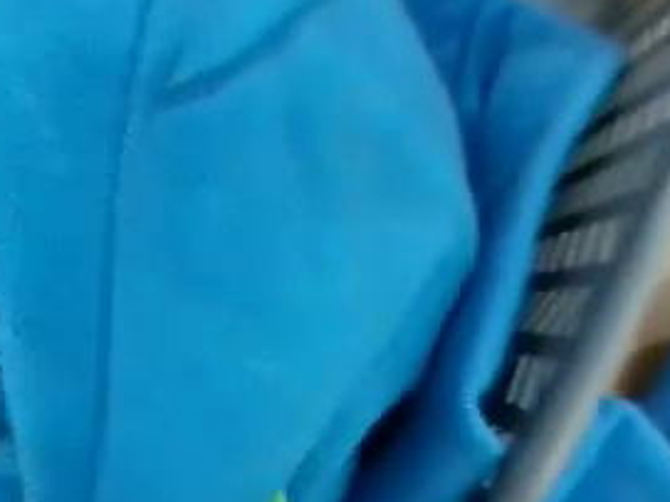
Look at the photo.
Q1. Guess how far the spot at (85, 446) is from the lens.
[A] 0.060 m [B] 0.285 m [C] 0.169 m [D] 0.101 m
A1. D

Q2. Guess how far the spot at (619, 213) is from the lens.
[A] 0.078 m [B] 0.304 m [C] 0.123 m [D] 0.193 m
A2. D

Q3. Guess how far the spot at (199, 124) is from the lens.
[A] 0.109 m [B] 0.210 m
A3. A

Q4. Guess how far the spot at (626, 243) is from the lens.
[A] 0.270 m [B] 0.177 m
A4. B

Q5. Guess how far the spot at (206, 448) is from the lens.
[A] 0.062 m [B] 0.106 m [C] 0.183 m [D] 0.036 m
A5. B

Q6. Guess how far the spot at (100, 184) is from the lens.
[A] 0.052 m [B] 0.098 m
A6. B

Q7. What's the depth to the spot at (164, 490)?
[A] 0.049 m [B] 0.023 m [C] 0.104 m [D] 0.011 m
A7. C

